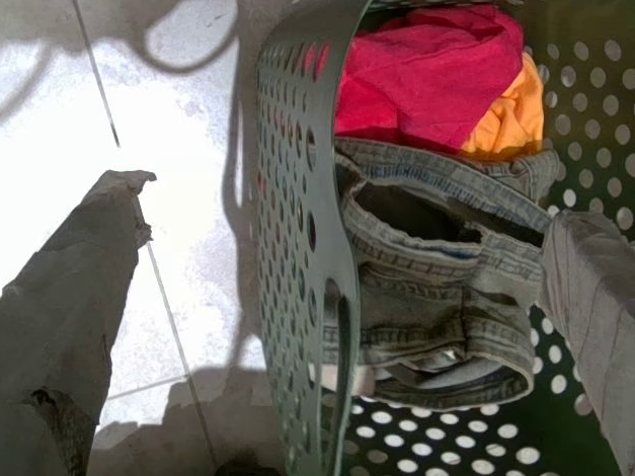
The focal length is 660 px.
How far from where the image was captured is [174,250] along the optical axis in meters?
0.633

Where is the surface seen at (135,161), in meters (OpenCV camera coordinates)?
(-0.168, -0.070, 0.598)

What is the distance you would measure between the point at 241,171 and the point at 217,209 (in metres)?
0.043

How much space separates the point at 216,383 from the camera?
673 millimetres

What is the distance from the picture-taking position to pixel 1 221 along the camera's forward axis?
581mm

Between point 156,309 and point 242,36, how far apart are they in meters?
0.274

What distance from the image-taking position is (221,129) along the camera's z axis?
0.611 meters

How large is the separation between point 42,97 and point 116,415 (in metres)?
0.321

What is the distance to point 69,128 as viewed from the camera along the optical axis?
57.5 cm

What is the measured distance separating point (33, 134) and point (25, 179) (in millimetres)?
42

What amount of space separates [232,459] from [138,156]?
0.338 m

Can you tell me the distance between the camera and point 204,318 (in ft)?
2.163

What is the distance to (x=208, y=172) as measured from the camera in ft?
2.033

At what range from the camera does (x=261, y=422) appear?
70.5cm

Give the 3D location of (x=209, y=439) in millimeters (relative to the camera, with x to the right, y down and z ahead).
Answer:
(-116, 214, 688)

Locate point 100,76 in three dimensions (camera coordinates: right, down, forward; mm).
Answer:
(-191, -142, 570)

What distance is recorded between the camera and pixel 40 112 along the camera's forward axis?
0.565m
